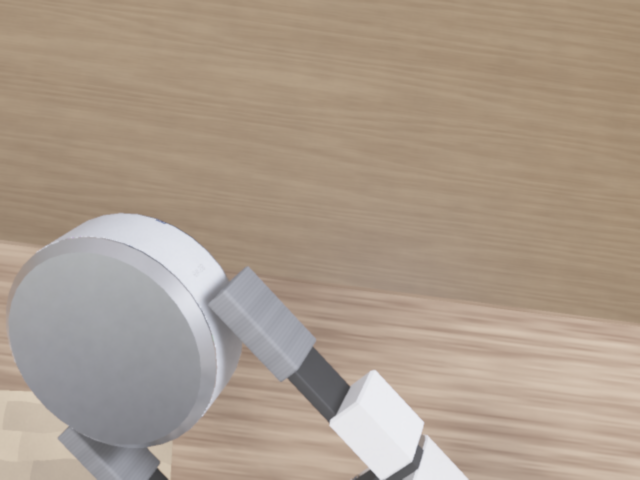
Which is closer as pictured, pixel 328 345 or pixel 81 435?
pixel 81 435

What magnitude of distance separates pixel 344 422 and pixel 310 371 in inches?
0.85

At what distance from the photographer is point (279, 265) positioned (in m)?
1.366

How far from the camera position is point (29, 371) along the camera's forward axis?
0.326 m

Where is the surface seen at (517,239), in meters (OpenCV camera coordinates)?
(0.316, -0.001, 1.391)

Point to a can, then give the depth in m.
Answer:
(122, 330), 0.307 m

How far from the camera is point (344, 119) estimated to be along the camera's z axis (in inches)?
55.35

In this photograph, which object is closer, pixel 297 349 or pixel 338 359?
pixel 297 349

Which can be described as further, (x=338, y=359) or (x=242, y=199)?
(x=242, y=199)

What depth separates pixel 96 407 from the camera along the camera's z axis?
32.2cm

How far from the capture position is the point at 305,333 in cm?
31.6

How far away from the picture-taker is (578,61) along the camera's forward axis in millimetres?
1440

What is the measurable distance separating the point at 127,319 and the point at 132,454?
0.249ft

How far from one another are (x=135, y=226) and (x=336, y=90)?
1128 mm

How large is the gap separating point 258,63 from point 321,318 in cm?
103.5

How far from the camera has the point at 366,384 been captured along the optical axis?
0.308 m

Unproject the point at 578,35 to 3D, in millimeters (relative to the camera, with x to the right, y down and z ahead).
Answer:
(430, -340, 1446)

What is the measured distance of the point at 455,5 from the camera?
1.444 metres
